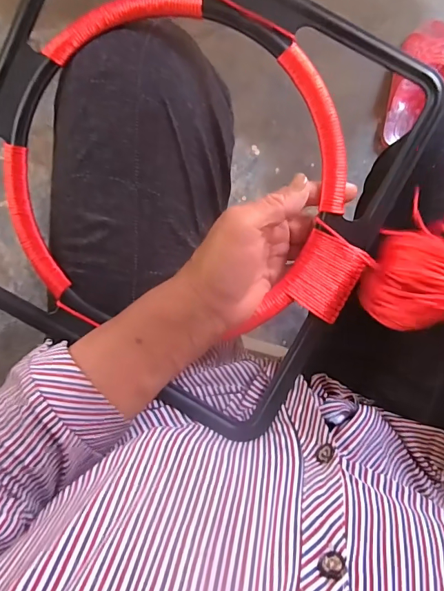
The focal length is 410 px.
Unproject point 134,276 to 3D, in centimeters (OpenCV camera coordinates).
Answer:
(-6.9, -1.7, 33.5)

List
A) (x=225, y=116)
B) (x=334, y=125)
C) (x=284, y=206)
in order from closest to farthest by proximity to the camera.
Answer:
1. (x=284, y=206)
2. (x=334, y=125)
3. (x=225, y=116)

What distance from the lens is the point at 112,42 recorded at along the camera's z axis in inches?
12.16

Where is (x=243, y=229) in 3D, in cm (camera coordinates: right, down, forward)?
(1.5, -4.4, 26.5)

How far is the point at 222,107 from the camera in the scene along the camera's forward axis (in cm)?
36.2

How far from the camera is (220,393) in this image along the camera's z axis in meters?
0.35

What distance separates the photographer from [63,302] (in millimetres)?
352

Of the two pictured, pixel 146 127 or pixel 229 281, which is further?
pixel 146 127

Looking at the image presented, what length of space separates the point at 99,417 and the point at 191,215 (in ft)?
0.56

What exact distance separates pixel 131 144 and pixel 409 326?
9.69 inches

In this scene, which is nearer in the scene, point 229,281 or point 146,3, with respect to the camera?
point 229,281

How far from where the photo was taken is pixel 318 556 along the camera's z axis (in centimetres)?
23.3

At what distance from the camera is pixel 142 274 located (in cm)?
33.7

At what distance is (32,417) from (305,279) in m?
0.22

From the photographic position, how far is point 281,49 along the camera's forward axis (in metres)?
0.30

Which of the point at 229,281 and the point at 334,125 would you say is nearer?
the point at 229,281

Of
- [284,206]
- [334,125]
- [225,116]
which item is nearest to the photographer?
[284,206]

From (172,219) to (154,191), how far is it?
0.088ft

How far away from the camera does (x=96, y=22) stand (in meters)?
0.31

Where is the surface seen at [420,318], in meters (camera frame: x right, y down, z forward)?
(0.134, 0.015, 0.265)

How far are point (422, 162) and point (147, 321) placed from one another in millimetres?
277

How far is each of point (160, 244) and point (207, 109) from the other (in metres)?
0.12

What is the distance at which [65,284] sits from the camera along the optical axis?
0.35 m
